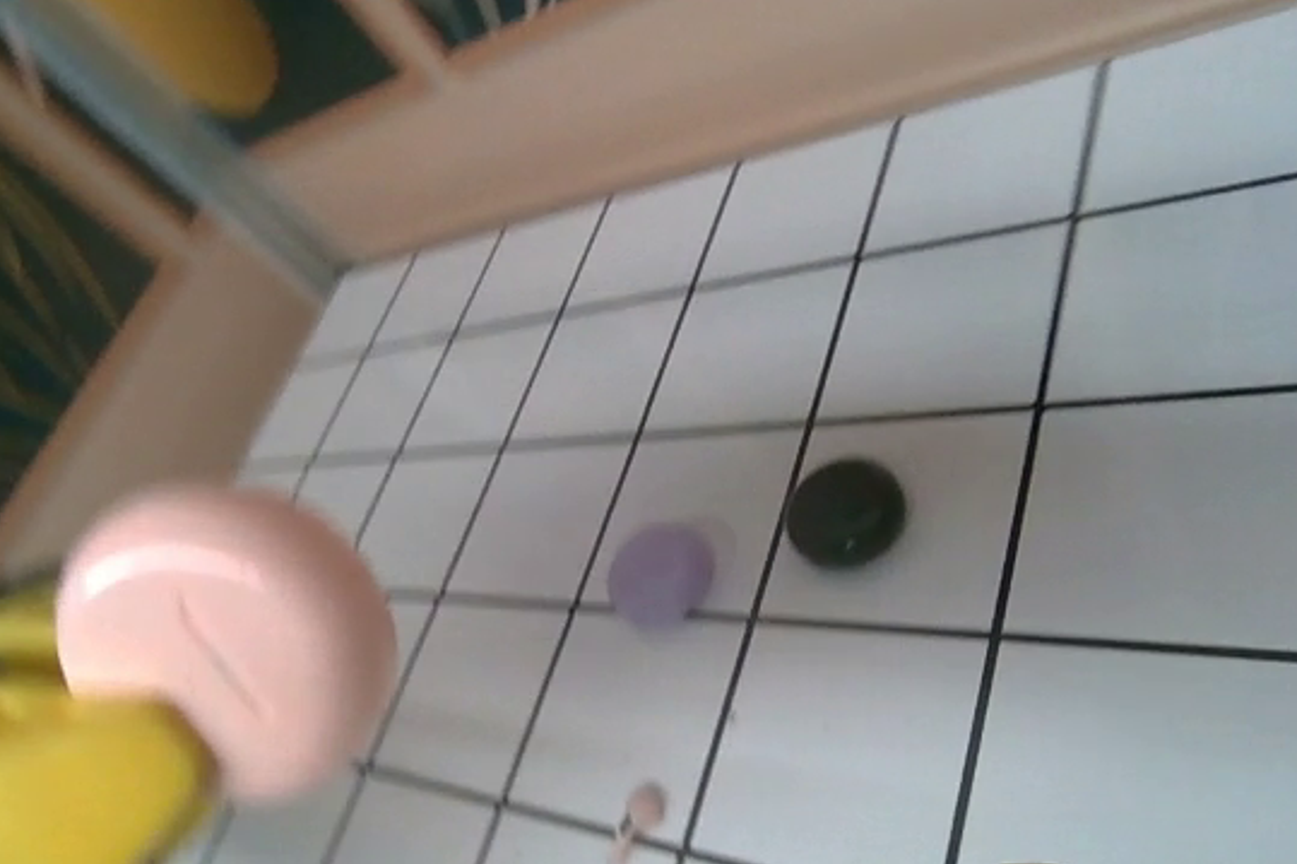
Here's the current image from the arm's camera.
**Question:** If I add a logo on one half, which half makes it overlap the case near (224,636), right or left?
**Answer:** left

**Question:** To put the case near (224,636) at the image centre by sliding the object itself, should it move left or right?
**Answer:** right

